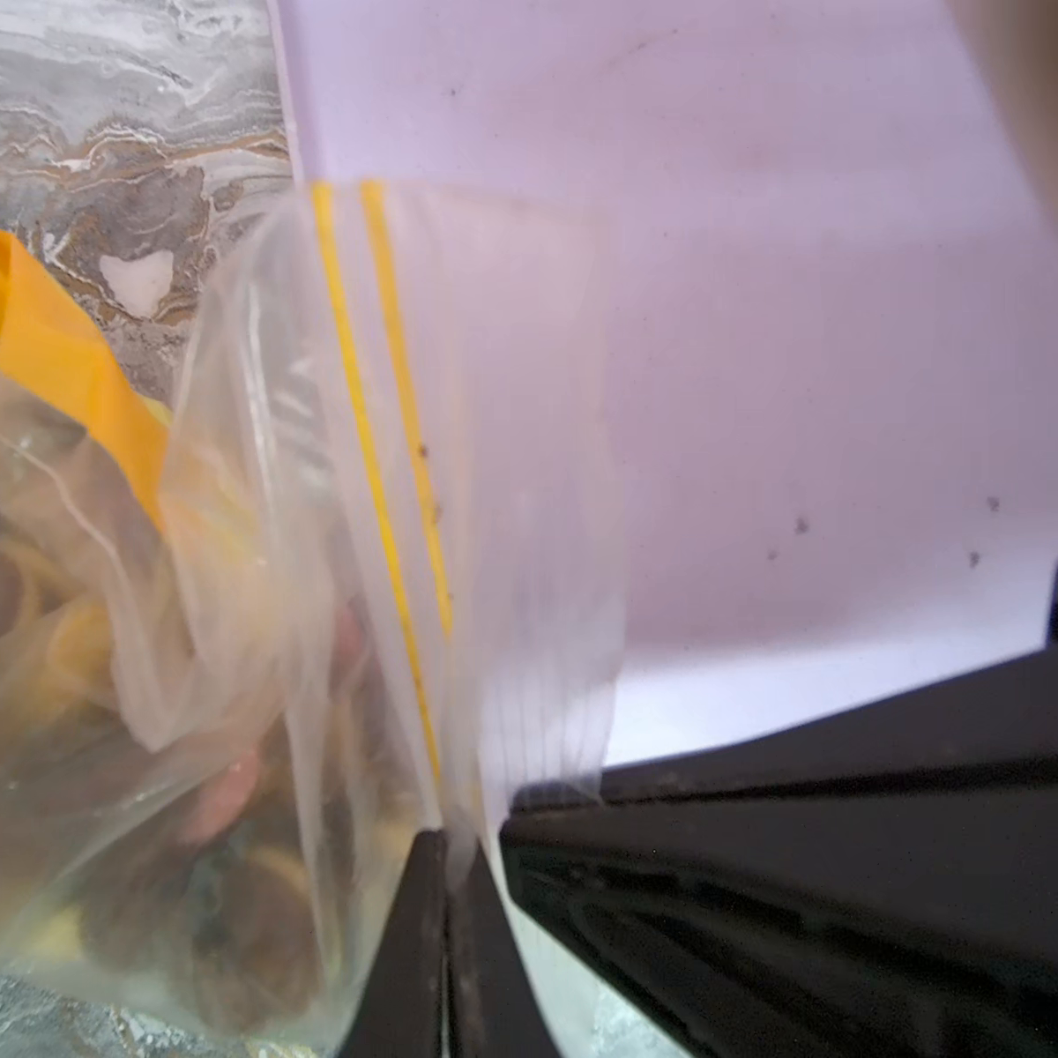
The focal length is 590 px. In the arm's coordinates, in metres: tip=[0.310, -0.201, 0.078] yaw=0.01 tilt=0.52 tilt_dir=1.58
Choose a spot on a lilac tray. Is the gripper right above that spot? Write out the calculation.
Lilac tray: at (845, 367)
Spot straight below the gripper: (447, 732)
Gap right in the picture ≈ 0.107 m
Gap up in the picture ≈ 0.091 m
Picture right, in the arm's axes = (cos(yaw), sin(yaw)) = (cos(0.01), sin(0.01)) = (1.000, 0.010)
Picture up, in the arm's axes = (-sin(yaw), cos(yaw)) = (-0.010, 1.000)
Move = gap right × picture right + gap up × picture up = 0.107 × (1.000, 0.010) + 0.091 × (-0.010, 1.000) = (0.106, 0.092) m
Goal = tip + move = (0.310, -0.201) + (0.106, 0.092) = (0.416, -0.109) m
Distance to move = √(0.106² + 0.092²) = 0.140 m
Lined up (within 0.02 m)? 0.140 ≥ 0.02, so no
